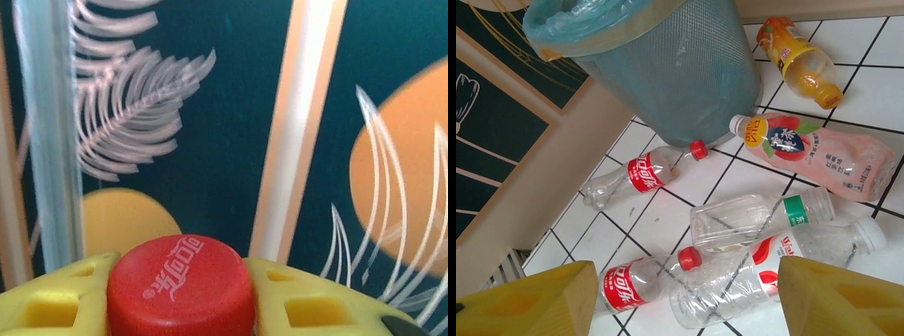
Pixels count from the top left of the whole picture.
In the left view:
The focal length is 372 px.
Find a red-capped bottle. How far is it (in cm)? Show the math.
Pixel: (180, 290)
Opposite edges: (107, 298), (254, 298)
Apparent span = 254 − 107 = 147 px
True span ≈ 3.3 cm
Distance from the camera = focal length × true span / apparent span = 372 × 3.3 / 147 = 8.4 cm
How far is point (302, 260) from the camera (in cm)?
40.2
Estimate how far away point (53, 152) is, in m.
0.43
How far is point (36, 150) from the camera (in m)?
0.42
